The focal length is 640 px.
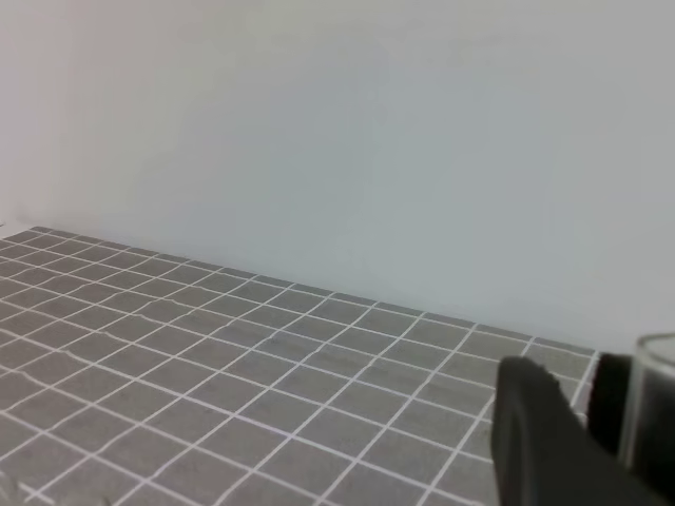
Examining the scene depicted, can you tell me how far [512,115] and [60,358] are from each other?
0.401 meters

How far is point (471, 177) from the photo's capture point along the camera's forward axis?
528mm

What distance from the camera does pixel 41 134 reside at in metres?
0.792

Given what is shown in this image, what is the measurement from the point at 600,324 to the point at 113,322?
41.1 centimetres

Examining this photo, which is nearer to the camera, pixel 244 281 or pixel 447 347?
pixel 447 347

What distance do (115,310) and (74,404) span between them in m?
0.160

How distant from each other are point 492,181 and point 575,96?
88 mm

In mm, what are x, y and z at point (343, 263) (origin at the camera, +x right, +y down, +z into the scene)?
(17, -8, 621)

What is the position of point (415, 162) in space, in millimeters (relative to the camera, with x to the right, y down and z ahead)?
(76, -93, 549)

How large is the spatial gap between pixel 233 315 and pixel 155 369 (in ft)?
0.345

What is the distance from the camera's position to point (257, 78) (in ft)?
1.971

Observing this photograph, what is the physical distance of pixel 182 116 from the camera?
664 millimetres

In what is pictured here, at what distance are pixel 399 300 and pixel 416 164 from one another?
13.0cm

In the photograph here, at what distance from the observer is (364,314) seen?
1.893ft

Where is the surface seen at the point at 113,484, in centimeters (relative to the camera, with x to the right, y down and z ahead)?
(-12.1, 12.2, 37.0)

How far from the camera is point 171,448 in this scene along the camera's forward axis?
1.309 feet

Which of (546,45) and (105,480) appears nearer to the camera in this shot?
(105,480)

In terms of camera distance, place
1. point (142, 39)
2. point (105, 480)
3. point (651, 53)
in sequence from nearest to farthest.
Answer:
1. point (105, 480)
2. point (651, 53)
3. point (142, 39)

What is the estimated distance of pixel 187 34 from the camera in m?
0.626

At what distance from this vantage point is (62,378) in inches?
19.01

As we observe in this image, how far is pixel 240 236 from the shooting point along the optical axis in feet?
2.221

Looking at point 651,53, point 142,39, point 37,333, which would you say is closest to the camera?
point 651,53

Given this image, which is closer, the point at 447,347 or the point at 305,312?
the point at 447,347
